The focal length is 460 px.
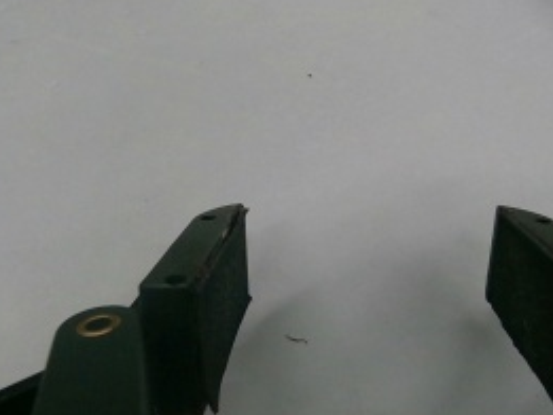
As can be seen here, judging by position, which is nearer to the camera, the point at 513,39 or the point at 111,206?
the point at 111,206

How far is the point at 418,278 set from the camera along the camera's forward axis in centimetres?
11.3

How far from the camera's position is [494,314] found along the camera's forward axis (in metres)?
0.105

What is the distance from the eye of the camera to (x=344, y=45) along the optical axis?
16.9cm

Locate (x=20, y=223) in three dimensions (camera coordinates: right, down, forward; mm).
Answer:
(-73, 5, 141)

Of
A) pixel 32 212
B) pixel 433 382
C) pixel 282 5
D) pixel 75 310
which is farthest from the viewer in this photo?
pixel 282 5

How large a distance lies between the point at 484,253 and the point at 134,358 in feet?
0.295

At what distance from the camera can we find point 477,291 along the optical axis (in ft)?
0.356

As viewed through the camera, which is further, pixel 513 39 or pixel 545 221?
pixel 513 39

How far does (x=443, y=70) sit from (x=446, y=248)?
71 millimetres

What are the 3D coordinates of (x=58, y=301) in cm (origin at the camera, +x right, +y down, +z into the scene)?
(-5.6, 2.4, 12.4)

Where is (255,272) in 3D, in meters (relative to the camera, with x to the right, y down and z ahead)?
(-0.005, 0.017, 0.121)

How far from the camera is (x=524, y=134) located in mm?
134

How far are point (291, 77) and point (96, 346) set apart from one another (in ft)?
0.398

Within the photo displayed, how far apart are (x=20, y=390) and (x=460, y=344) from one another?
0.086 metres

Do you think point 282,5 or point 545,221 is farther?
point 282,5

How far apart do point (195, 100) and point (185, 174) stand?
0.032 meters

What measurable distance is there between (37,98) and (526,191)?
0.166 metres

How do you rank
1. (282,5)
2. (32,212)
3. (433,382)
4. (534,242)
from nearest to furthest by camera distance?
(534,242) < (433,382) < (32,212) < (282,5)

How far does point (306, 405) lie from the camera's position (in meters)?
0.100

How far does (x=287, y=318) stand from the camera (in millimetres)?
112

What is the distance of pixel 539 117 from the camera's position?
0.451ft

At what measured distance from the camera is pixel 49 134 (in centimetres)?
16.0
